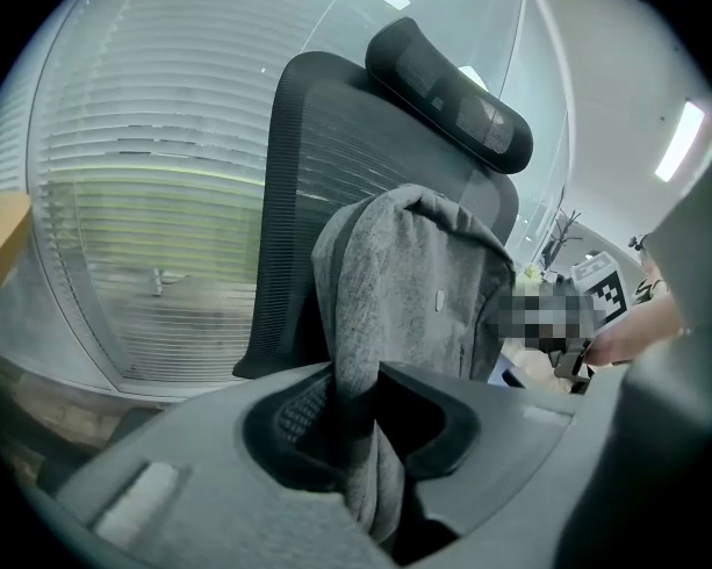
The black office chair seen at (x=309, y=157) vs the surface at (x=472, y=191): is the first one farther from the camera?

no

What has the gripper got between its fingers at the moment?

It has part of a grey fabric backpack between its fingers.

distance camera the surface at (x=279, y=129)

16 centimetres

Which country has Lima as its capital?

Peru

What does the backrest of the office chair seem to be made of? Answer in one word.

Mesh

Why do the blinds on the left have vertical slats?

The slats are actually horizontal.

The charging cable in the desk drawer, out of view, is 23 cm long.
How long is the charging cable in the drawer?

The charging cable is 23 cm long.

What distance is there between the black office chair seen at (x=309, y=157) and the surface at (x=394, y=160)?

14 centimetres

